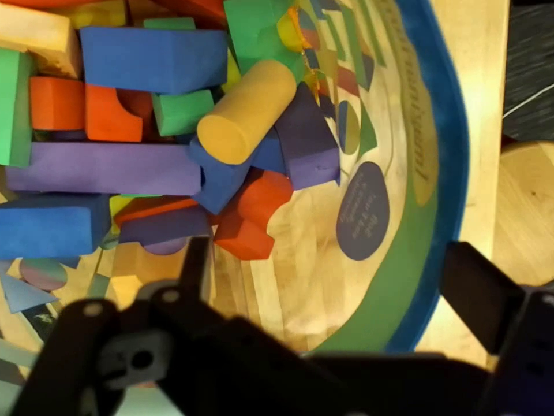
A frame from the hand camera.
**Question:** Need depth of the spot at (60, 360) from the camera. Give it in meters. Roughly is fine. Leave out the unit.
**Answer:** 0.09

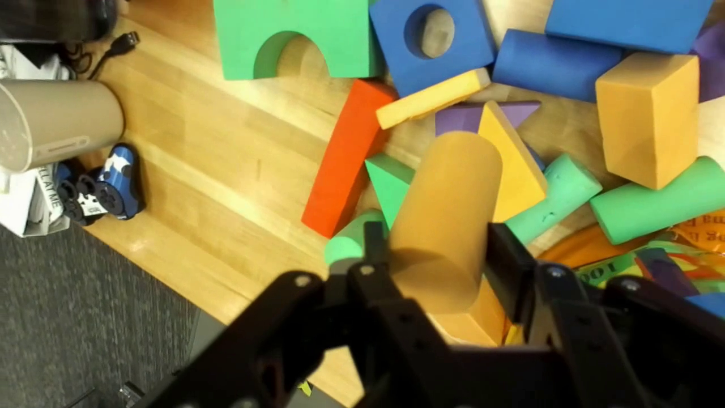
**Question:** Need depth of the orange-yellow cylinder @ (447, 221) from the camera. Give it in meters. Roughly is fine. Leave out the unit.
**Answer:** 0.15

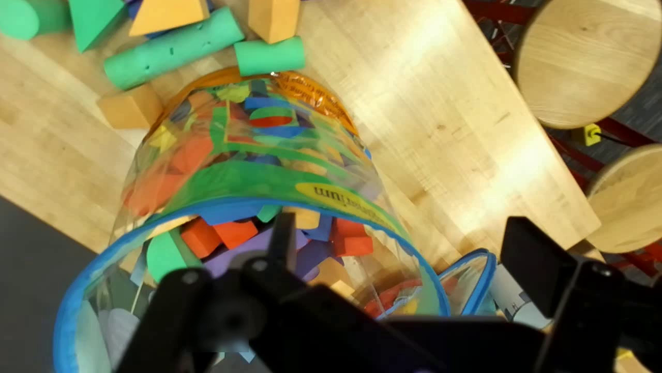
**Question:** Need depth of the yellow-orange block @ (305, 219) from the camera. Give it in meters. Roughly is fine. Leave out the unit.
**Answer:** 0.37

